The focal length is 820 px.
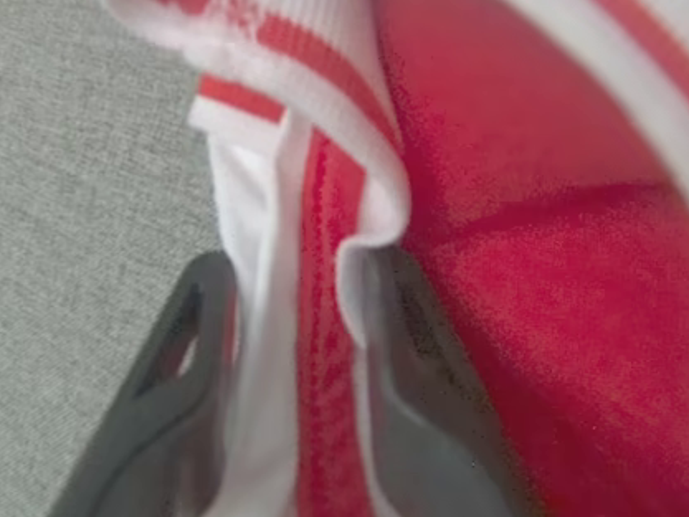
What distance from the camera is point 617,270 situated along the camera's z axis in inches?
4.04

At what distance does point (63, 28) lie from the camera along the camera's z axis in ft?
0.581

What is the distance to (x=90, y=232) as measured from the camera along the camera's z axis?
6.50 inches

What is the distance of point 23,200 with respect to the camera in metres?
0.178

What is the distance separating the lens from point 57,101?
0.175 m

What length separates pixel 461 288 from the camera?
0.356 ft

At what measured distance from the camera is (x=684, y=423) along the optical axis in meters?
0.097

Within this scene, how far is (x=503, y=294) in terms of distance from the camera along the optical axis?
0.107 metres

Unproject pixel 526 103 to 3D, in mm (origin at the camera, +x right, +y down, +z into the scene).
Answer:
(22, -19, 99)

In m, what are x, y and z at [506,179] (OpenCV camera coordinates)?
(0.021, -0.010, 0.106)

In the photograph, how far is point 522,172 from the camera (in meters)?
0.105

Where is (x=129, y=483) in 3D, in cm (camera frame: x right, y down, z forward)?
(-1.8, 1.9, 7.0)
